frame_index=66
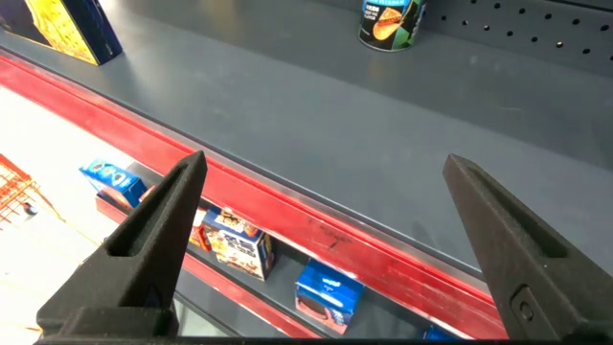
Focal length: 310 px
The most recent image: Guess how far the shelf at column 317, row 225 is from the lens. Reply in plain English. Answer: The camera is 0.267 m from the shelf at column 317, row 225.
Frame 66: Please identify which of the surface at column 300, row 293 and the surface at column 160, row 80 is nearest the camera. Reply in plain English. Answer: The surface at column 160, row 80.
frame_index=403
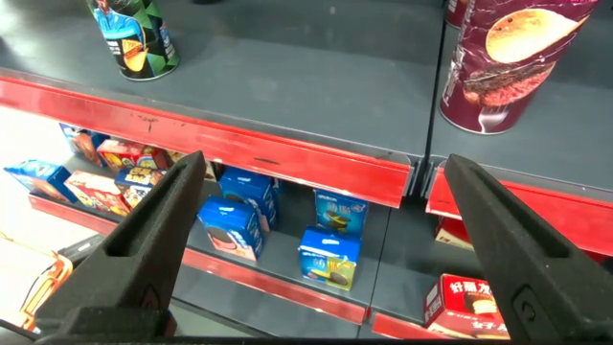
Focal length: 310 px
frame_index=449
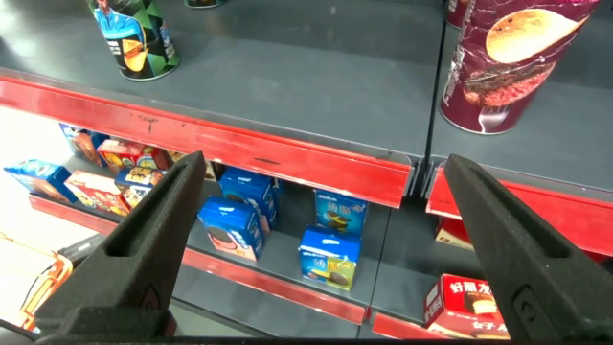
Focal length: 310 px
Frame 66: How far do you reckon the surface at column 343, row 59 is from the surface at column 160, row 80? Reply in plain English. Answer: roughly 0.215 m
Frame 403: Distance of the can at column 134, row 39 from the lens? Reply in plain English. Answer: It's about 0.316 m away.
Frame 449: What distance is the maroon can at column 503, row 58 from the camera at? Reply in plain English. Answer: Estimated at 0.223 m.
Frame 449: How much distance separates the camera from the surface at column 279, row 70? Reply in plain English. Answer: The surface at column 279, row 70 sits about 0.360 m away.
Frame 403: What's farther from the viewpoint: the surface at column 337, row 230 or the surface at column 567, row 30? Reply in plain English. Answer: The surface at column 337, row 230, it's more distant.
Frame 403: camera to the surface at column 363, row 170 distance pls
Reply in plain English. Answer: Somewhere near 0.277 m.
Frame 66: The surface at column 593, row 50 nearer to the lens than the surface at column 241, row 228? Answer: yes
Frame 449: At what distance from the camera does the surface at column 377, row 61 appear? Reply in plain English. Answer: The surface at column 377, row 61 sits about 0.366 m away.
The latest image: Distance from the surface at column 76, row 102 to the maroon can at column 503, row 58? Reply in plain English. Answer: Roughly 0.416 m in a straight line.
